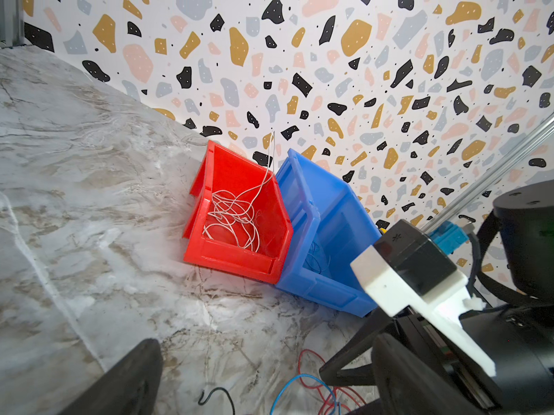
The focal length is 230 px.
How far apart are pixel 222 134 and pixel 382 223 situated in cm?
61.8

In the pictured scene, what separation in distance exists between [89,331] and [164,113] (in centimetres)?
46.3

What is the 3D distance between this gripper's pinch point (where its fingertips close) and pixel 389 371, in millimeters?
45

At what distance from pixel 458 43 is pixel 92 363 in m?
0.803

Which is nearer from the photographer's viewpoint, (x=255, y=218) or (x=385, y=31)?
(x=255, y=218)

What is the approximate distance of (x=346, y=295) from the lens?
0.309 meters

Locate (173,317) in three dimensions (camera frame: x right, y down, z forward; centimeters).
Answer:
(-9.8, 9.8, 21.3)

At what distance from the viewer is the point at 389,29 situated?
1.683ft

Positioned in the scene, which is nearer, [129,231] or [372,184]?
[129,231]

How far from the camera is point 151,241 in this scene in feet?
0.843

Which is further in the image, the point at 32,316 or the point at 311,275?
the point at 311,275

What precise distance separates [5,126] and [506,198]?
473 millimetres

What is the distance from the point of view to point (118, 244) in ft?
0.760

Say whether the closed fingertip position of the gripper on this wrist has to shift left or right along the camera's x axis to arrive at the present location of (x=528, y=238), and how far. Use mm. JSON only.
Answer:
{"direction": "right", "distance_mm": 148}

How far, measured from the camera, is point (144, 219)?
10.66 inches

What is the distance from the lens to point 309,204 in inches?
11.66

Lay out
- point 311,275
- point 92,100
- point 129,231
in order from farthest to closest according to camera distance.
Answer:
point 92,100, point 311,275, point 129,231

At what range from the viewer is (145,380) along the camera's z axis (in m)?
0.077

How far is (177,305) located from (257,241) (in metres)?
0.150

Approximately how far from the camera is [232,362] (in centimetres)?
21.5

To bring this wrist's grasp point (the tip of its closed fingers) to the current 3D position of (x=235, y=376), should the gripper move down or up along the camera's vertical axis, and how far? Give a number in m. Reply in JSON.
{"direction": "down", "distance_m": 0.093}

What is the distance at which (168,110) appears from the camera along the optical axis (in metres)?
0.514

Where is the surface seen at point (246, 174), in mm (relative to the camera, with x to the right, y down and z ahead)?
(-51, -50, 383)

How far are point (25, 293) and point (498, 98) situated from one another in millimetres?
954

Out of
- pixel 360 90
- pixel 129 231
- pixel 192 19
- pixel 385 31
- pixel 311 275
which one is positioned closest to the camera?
pixel 129 231

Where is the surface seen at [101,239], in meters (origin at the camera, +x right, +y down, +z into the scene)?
(-0.177, 0.030, 0.225)

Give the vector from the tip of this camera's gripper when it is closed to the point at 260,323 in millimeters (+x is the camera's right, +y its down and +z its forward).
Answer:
(-16, 72, 170)
